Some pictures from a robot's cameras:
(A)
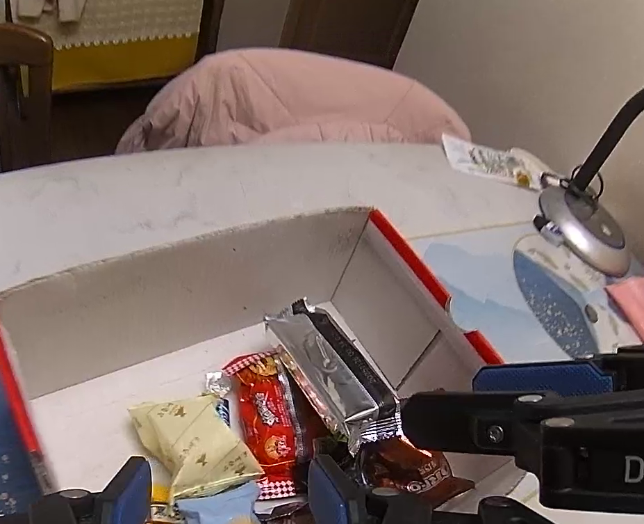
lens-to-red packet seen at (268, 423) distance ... 32.0 centimetres
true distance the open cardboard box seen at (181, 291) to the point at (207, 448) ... 10.7 centimetres
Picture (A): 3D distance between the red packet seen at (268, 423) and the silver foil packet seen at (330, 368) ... 5.4 centimetres
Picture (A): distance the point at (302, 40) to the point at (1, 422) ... 226.9 centimetres
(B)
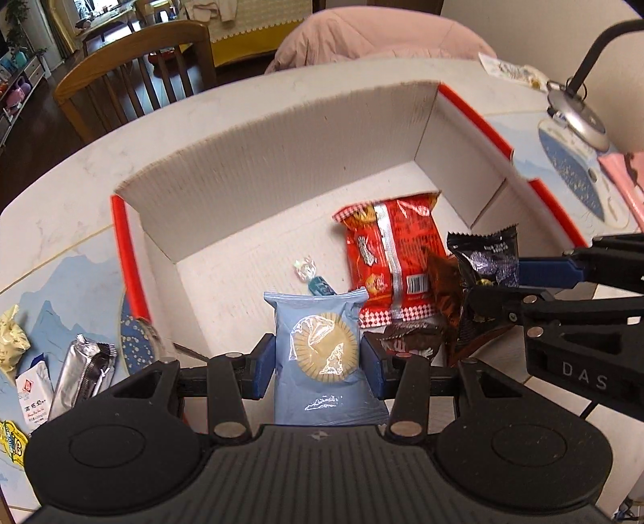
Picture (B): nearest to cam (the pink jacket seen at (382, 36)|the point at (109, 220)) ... The point at (109, 220)
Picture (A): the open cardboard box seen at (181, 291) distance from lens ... 33.1 centimetres
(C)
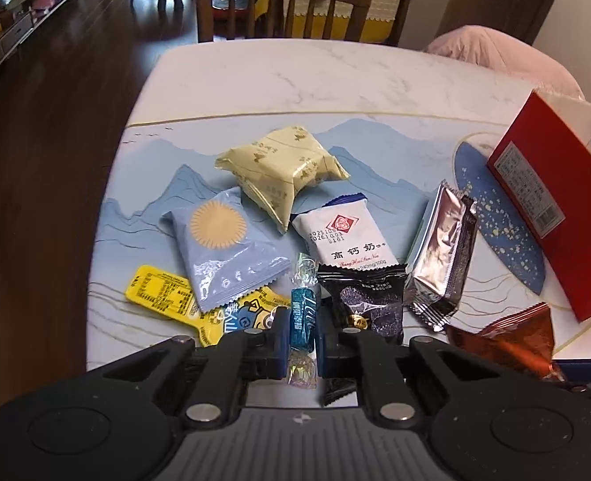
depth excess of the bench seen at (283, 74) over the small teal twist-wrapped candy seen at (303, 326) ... 21.8 centimetres
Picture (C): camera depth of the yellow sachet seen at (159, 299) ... 18.3 centimetres
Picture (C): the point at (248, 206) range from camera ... 24.1 centimetres
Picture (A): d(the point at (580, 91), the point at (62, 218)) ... 89.4 centimetres
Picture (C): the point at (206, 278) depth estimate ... 18.9 centimetres
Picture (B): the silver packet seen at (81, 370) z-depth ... 18.8 centimetres
